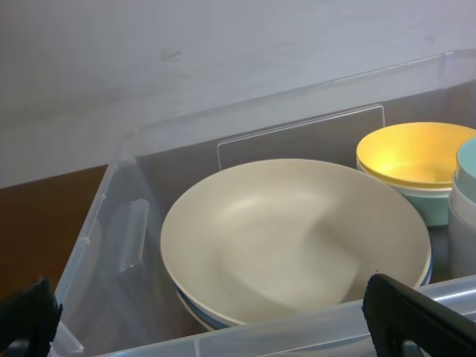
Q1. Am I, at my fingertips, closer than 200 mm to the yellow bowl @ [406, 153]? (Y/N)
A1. N

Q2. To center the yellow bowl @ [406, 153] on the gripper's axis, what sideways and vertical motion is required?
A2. 219 mm to the right / 62 mm down

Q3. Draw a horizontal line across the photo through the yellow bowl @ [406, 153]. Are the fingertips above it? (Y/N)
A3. N

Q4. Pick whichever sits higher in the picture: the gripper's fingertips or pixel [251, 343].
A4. the gripper's fingertips

